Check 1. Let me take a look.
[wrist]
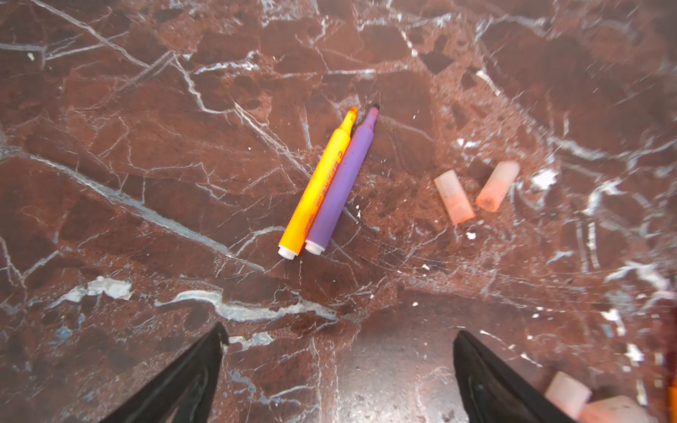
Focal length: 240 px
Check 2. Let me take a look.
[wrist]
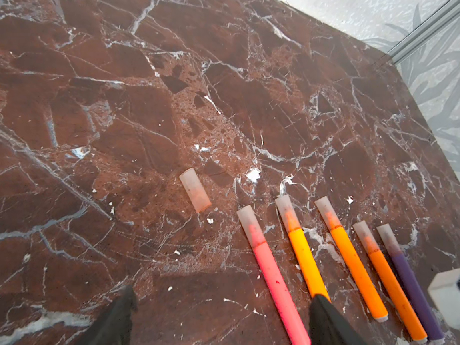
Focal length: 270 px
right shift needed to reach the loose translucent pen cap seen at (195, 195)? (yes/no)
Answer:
No
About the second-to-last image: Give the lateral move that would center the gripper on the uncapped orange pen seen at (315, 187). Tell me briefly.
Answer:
Maybe 1.4cm to the left.
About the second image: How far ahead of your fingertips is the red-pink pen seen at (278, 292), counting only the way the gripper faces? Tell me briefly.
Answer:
Looks like 10.2cm.
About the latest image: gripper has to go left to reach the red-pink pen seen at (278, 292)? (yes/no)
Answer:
No
